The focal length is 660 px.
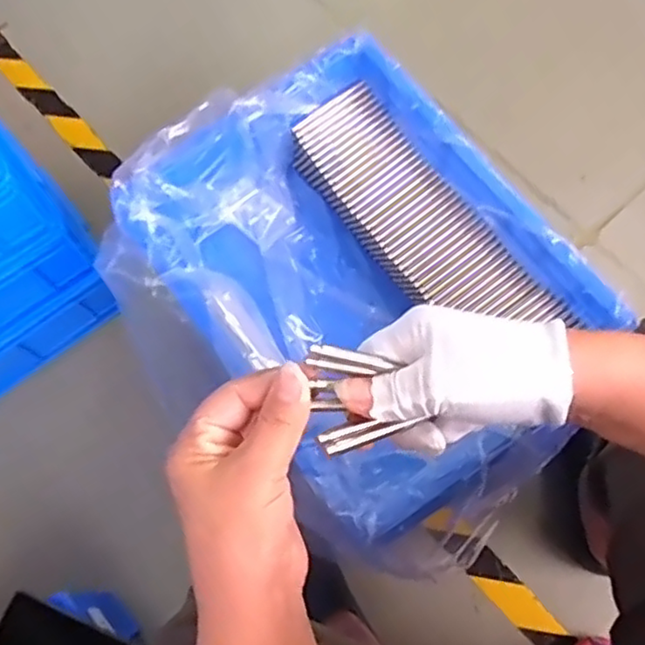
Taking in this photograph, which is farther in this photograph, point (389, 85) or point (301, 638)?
point (389, 85)

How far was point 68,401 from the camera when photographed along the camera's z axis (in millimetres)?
977

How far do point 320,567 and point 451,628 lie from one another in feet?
0.574

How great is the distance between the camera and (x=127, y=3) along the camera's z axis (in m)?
1.094

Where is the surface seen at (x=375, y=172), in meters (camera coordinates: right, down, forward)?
(0.057, -0.154, 0.698)

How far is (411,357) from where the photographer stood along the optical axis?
1.097 ft

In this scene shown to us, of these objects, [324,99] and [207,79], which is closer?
[324,99]

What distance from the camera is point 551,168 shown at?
153.7cm

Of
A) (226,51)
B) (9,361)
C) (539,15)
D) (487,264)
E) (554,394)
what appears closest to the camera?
(554,394)

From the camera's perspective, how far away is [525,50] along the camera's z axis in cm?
145.6

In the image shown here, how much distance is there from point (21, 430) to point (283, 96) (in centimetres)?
60.6

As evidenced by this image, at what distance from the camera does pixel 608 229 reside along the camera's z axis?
92.2cm

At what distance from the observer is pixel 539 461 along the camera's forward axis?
0.552 metres

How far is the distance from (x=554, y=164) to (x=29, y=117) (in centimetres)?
108.2

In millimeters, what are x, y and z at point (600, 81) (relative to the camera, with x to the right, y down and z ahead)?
(580, -497, 1381)

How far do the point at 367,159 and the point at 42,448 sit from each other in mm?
617

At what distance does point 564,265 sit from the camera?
0.584 meters

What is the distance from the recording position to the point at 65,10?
1.115 metres

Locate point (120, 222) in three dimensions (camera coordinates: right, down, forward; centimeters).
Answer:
(-18.2, -8.9, 62.9)

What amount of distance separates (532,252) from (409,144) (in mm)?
181

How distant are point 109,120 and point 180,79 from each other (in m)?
0.139

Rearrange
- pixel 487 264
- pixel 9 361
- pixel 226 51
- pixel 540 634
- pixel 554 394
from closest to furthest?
pixel 554 394, pixel 487 264, pixel 540 634, pixel 9 361, pixel 226 51
